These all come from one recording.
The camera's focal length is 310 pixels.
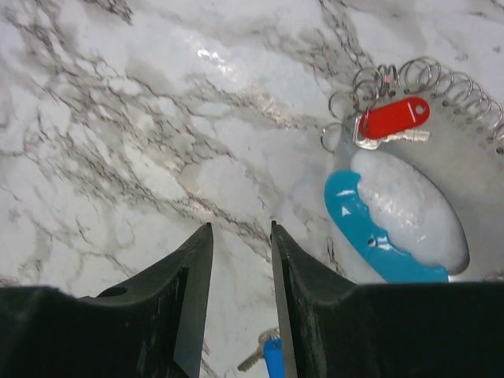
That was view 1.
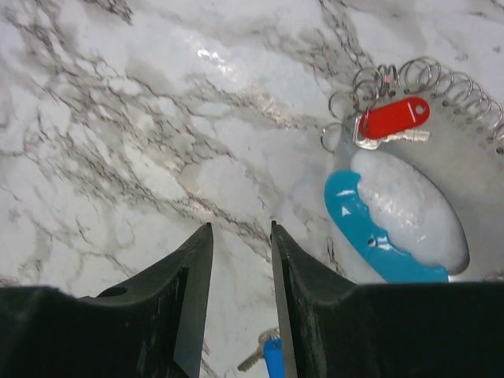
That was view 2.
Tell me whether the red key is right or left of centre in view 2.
right

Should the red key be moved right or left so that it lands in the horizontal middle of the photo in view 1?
left

